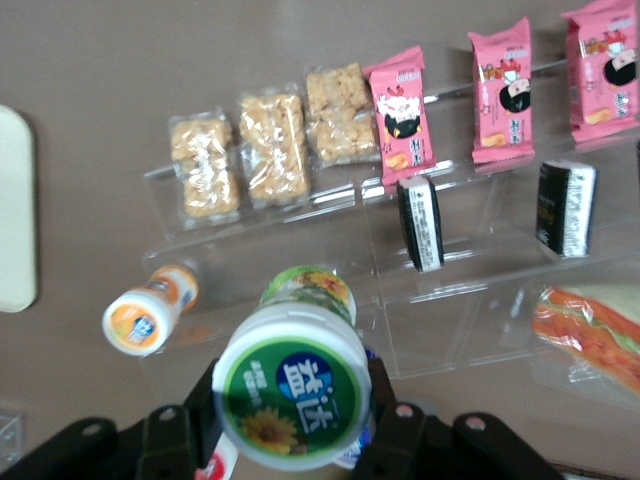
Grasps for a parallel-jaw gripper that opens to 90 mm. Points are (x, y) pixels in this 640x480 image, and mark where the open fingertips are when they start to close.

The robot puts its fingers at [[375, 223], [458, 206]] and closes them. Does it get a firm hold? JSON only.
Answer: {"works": true}

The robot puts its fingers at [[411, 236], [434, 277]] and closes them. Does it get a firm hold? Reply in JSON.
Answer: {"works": false, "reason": "finger_hits_object"}

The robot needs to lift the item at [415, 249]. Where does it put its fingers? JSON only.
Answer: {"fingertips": [[389, 225], [446, 215]]}

